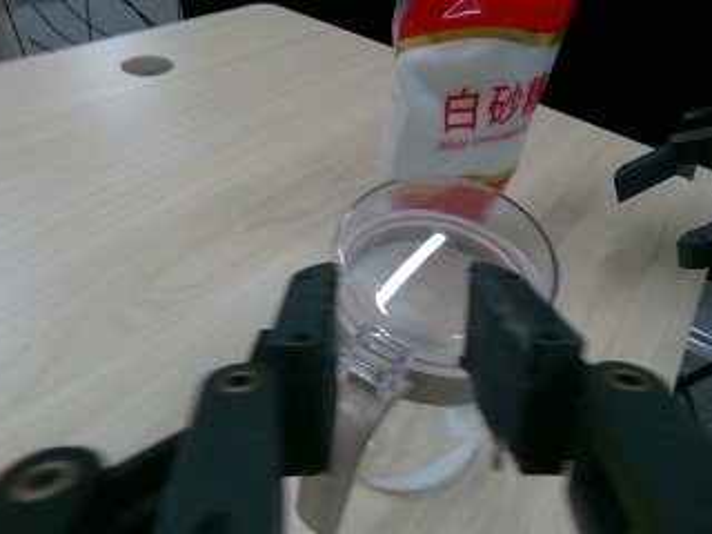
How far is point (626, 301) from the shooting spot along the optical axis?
0.309m

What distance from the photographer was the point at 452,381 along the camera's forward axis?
0.473 ft

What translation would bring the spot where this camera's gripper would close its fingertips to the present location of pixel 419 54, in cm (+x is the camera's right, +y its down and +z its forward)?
(1.7, -10.3, 10.2)

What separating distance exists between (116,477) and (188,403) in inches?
7.02

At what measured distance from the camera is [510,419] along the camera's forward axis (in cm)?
7.9

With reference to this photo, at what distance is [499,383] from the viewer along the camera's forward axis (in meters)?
0.084

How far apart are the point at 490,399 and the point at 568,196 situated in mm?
348

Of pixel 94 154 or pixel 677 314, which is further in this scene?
pixel 94 154

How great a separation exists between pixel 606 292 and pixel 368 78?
0.336 m

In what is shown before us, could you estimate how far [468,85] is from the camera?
22.8 centimetres

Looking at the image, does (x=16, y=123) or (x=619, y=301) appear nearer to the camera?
(x=619, y=301)

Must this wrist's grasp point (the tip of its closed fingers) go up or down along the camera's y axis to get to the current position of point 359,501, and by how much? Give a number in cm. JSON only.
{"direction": "down", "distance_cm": 9.3}

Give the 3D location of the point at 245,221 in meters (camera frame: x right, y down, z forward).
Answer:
(-0.074, -0.031, 0.328)

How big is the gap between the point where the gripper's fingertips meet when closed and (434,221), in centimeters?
8.6

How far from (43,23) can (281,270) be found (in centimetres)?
142.5

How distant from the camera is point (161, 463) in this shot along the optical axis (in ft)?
0.219

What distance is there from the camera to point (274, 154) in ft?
1.282

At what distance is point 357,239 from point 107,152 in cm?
27.9

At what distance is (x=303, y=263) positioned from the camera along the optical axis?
0.305 metres

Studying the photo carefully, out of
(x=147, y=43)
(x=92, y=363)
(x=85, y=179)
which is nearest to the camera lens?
(x=92, y=363)

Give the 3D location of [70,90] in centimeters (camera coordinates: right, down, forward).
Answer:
(-25.5, -15.8, 43.3)

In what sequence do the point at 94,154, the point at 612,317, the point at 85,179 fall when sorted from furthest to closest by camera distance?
1. the point at 94,154
2. the point at 85,179
3. the point at 612,317

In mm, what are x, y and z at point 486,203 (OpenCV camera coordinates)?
(53, -26, 196)

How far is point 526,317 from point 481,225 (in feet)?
0.377

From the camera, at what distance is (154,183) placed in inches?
13.68

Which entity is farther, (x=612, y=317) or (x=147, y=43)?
(x=147, y=43)

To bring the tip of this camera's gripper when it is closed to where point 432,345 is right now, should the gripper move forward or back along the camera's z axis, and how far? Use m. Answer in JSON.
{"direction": "forward", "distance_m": 0.032}
